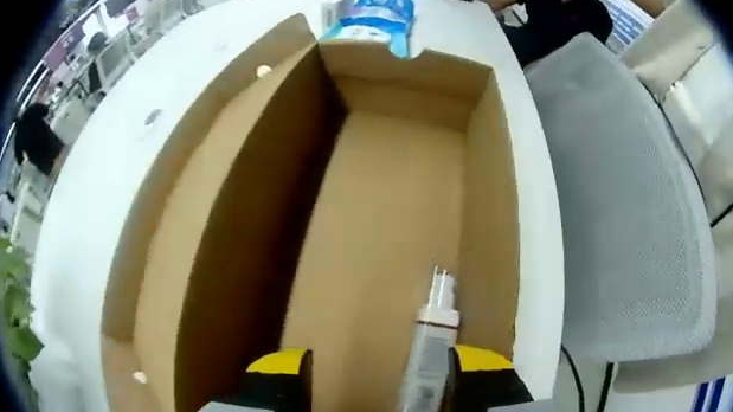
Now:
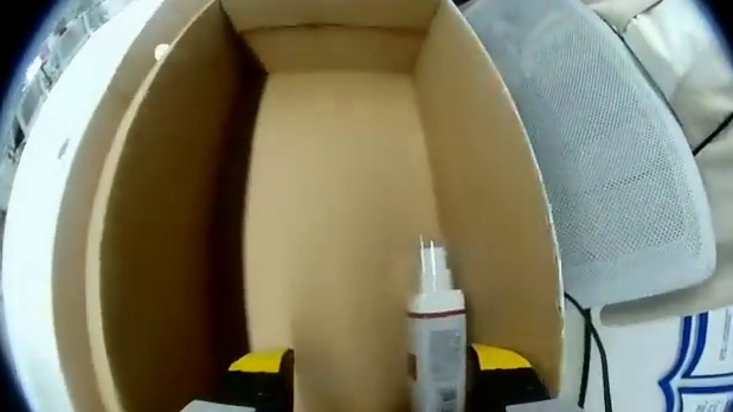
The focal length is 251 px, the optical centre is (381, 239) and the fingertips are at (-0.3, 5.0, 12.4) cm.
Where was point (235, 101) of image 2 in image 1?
[319, 130]
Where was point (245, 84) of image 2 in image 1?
[329, 118]
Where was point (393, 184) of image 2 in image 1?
[429, 221]
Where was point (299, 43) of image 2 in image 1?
[376, 91]
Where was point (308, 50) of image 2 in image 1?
[383, 100]
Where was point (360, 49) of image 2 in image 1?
[425, 105]
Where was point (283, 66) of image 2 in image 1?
[362, 109]
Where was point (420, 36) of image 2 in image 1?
[473, 103]
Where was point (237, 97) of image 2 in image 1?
[321, 128]
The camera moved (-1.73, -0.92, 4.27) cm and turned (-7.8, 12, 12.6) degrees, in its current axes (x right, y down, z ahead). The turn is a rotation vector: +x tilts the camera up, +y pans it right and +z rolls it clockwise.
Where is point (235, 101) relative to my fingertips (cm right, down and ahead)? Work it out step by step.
Match in image 1: (319, 130)
Lens distortion: too large to triangulate
Depth ≈ 13.8 cm
Right of the camera ≈ -10.6 cm
Down from the camera ≈ -10.0 cm
Offset = (right, down, depth) - fingertips = (-10.6, -10.0, 13.8) - (-0.3, 5.0, 12.4) = (-10.3, -15.0, 1.4) cm
Between the fingers? no
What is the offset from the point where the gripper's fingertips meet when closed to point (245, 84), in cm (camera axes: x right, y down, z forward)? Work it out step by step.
Match in image 1: (329, 118)
Lens distortion: too large to triangulate
Depth ≈ 14.7 cm
Right of the camera ≈ -10.6 cm
Down from the camera ≈ -12.1 cm
Offset = (right, down, depth) - fingertips = (-10.6, -12.1, 14.7) - (-0.3, 5.0, 12.4) = (-10.3, -17.1, 2.3) cm
Between the fingers? no
